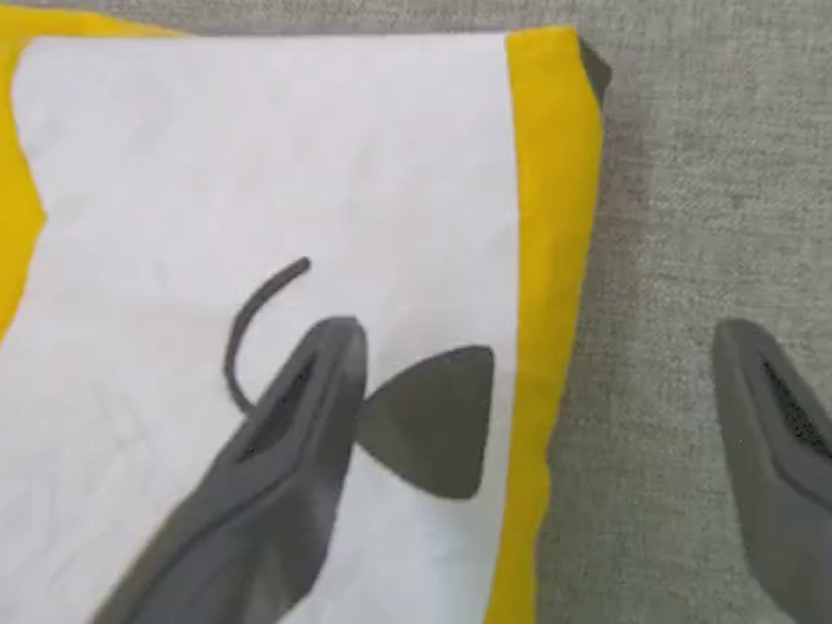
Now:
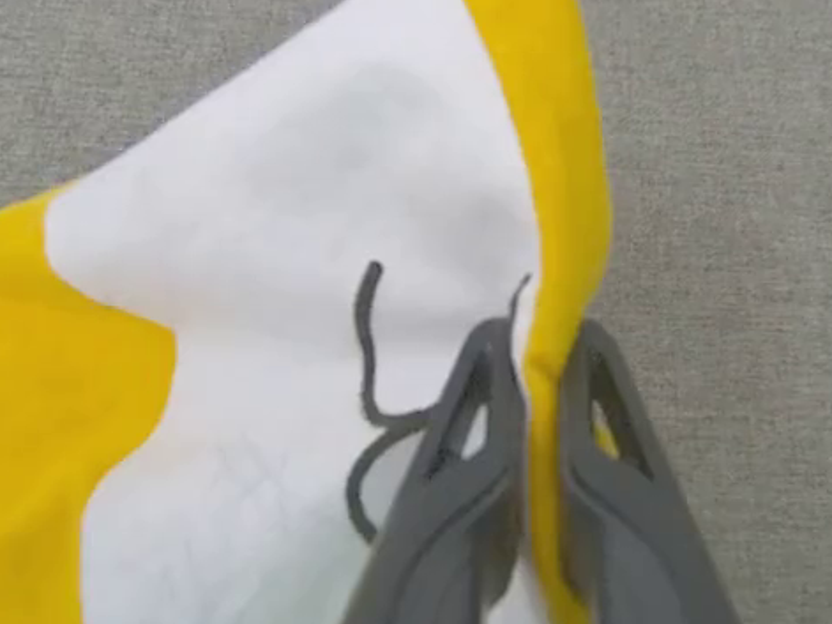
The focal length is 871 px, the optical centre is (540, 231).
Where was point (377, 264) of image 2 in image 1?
moved
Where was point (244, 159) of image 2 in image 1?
moved
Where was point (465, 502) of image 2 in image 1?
on the gripper
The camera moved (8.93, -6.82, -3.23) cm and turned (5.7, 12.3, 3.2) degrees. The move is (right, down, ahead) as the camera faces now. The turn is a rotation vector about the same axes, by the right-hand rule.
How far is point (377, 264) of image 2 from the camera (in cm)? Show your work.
Match in image 1: it moved, so can't triangulate
Depth ≈ 10.9 cm
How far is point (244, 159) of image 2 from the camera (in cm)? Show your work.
Match in image 1: it moved, so can't triangulate
Depth ≈ 11.0 cm
